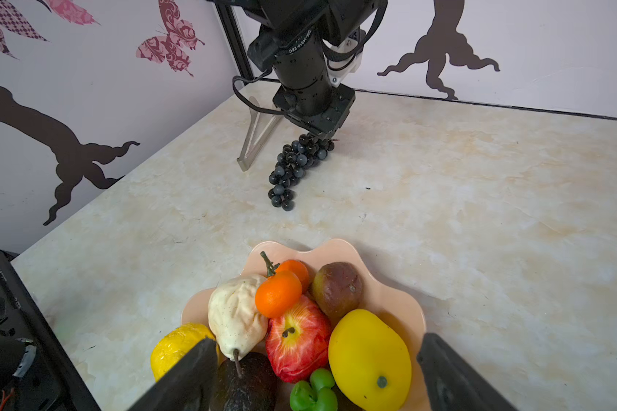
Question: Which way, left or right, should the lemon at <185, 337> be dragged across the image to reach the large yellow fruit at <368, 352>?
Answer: right

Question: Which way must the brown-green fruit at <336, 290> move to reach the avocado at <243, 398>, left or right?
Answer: left

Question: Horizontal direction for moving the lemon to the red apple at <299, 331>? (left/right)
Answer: right

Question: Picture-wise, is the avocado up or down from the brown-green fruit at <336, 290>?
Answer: down

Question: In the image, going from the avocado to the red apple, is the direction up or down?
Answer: up

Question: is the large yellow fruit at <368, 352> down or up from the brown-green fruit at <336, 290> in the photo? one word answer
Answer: down

